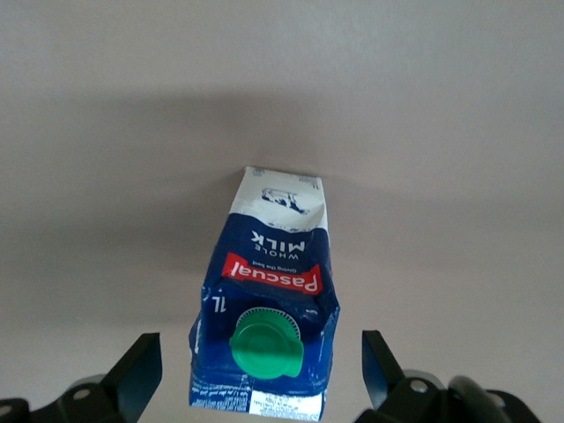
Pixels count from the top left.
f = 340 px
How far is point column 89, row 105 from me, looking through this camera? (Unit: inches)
about 11.8 inches

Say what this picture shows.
A blue and white milk carton with a green cap is on a plain pale surface, with black gripper fingers at the bottom edge of the view.

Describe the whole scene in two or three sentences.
A blue and white carton with a red label band and a green cap appears upside down near the middle of the view, against a plain greyish surface. Soft shadows fall on the surface around it. Two black gripper fingers reach in from the lower left and lower right, open on either side of the carton.

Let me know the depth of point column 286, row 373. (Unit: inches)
about 6.4 inches

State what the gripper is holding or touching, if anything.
Nothing that can be seen

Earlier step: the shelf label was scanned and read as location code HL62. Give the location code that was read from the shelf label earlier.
HL62

